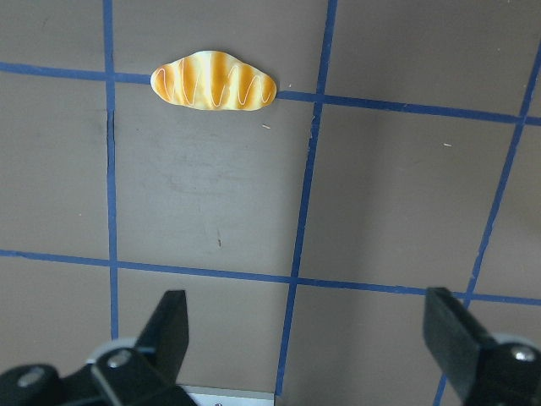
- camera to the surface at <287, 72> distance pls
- Approximately 0.448 m
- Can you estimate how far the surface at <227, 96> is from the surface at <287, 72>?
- Approximately 0.076 m
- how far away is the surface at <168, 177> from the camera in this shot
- Approximately 0.487 m
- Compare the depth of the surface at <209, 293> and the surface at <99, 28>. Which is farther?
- The surface at <209, 293>
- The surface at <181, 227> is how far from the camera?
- Approximately 0.509 m
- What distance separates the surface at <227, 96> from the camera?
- Approximately 0.425 m
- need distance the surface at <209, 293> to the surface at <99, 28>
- Approximately 0.348 m
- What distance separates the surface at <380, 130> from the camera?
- Approximately 0.469 m
